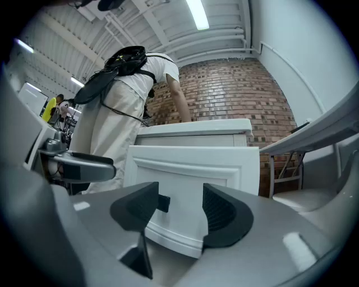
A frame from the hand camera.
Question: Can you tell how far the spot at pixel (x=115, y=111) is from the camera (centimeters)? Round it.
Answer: That's 37 cm.

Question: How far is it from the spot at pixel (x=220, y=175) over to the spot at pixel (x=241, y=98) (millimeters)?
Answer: Around 1126 mm.

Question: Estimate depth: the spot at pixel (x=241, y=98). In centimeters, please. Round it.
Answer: Approximately 81 cm.

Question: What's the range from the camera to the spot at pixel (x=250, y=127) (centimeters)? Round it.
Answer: Depth: 26 cm.

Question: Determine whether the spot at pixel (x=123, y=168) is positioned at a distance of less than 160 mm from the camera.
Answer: No.

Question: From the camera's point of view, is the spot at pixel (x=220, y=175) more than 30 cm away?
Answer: No.

